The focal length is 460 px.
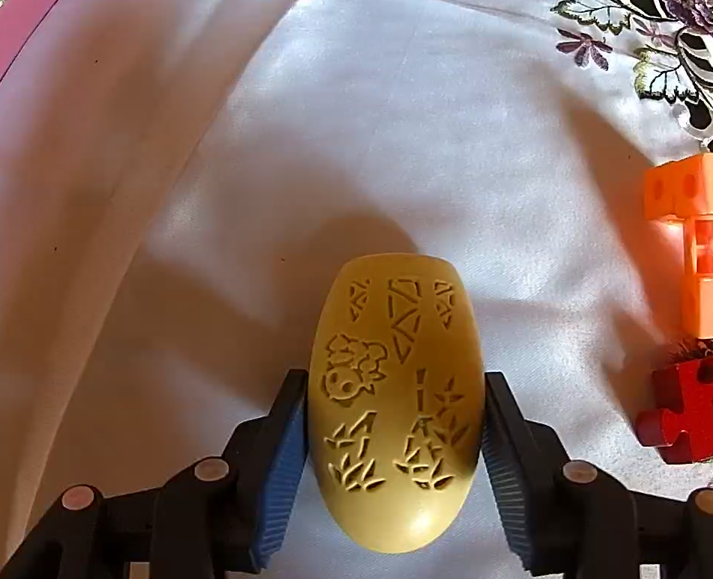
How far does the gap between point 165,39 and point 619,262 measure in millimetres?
208

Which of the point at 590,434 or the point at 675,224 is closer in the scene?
the point at 590,434

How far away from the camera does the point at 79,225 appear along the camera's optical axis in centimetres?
14.0

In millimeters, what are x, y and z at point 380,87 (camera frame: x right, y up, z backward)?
(8, 76, -162)

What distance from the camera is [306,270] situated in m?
0.136

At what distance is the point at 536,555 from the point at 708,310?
9.9 cm

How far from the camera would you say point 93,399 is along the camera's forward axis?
0.393 ft

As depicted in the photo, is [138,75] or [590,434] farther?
[138,75]

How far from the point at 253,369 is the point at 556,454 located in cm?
8.2

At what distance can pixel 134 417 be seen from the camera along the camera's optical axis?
0.119 meters

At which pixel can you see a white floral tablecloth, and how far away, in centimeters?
[404, 76], 16.4 centimeters

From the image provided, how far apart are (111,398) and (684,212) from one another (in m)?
0.188

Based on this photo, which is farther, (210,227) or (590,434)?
(210,227)

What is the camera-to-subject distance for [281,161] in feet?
0.490

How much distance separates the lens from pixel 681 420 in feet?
0.343

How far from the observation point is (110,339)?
0.127m

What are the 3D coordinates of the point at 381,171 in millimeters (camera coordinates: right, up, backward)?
(8, 39, -149)

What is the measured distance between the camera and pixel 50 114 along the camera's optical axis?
0.158m

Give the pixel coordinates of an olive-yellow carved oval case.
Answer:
(393,404)
